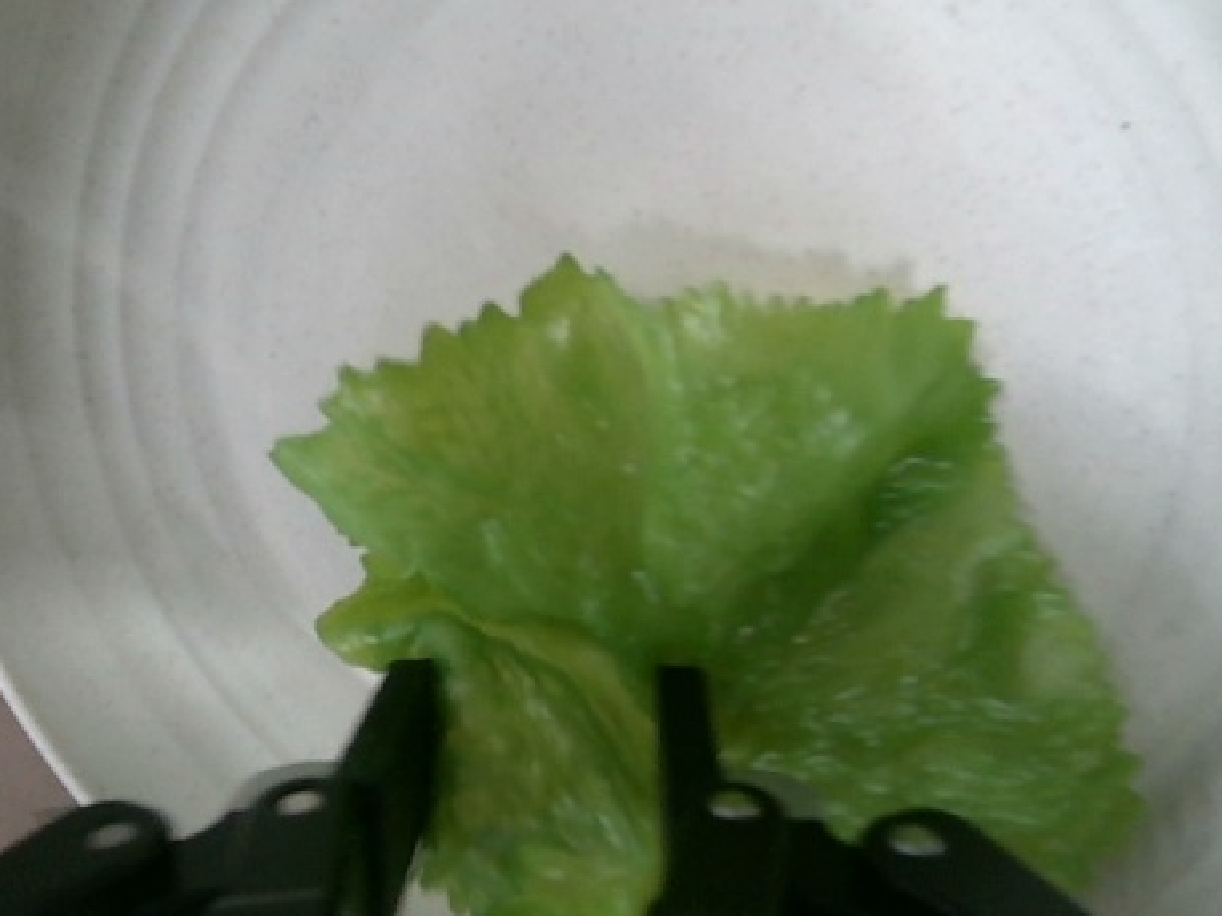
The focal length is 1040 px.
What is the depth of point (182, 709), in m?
0.17
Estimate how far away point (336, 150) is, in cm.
15.0
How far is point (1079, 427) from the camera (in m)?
0.14
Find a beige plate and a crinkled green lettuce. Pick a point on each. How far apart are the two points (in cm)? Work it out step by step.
Beige plate: pixel (549, 41), depth ≈ 14.1 cm
Crinkled green lettuce: pixel (733, 493), depth ≈ 13.3 cm
Offset across the image ≈ 6.6 cm
Depth offset = 14.1 − 13.3 = 0.8 cm
Distance = √(offset across the image² + depth offset²) = √(6.6² + 0.8²) = 6.6 cm
